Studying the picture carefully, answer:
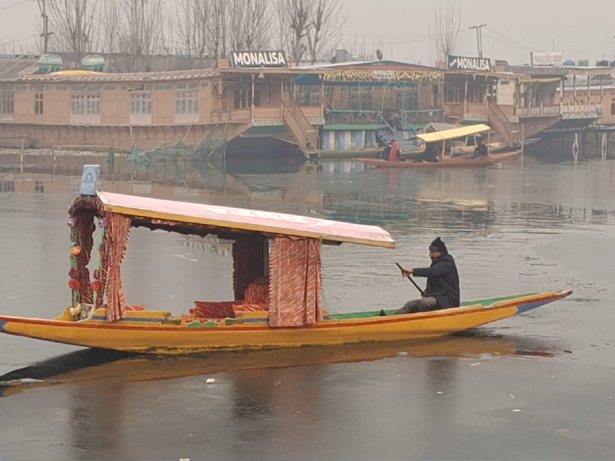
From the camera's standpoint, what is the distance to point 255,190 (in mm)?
37546

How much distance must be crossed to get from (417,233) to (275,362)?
42.9 ft

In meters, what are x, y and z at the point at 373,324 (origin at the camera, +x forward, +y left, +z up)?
(13.67, -0.77, -1.10)

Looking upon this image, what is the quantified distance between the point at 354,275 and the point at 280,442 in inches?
385

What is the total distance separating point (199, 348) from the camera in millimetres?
13127

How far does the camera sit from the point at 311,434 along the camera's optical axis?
10321 mm

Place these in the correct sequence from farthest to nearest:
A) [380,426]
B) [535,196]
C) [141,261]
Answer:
[535,196]
[141,261]
[380,426]

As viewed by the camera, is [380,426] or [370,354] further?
[370,354]

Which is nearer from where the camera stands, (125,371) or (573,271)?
(125,371)

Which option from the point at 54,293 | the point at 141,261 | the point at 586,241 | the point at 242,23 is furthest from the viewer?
the point at 242,23

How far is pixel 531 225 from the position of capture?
2758 centimetres

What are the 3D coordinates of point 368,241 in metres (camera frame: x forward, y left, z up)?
(13.65, -0.71, -0.13)

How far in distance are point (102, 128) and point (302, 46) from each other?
24.1 meters

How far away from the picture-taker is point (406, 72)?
6066 cm

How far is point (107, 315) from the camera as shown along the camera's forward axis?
41.0 feet

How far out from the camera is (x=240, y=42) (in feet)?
243

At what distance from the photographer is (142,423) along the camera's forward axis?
34.7 ft

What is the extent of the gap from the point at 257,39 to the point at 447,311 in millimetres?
62691

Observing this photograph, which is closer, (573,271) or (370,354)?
(370,354)

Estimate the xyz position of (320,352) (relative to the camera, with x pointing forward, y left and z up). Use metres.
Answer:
(13.46, -0.15, -1.40)

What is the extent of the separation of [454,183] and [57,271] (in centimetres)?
2375

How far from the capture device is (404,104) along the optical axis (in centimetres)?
6225

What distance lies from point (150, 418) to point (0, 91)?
55.2 metres
